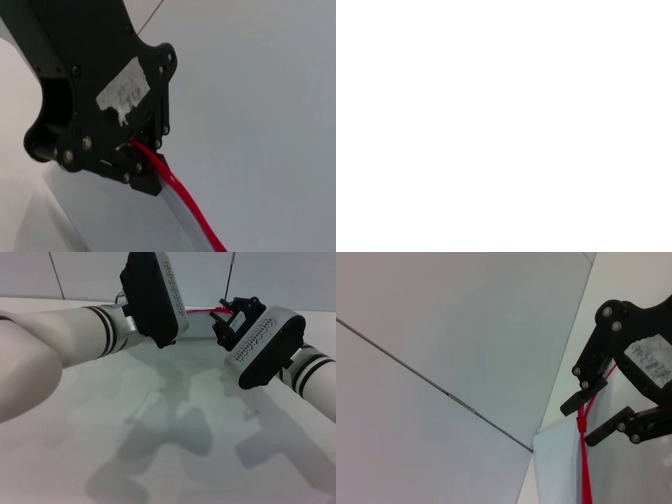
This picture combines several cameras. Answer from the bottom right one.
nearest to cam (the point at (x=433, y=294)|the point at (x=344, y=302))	the point at (x=344, y=302)
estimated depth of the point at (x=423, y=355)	14 inches
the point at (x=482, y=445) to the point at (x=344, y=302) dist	9 inches
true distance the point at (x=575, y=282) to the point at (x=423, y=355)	13 inches
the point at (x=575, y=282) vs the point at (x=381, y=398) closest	the point at (x=381, y=398)
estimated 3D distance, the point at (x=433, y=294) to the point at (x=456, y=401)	5 inches
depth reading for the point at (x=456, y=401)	15 inches
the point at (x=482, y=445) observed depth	16 inches
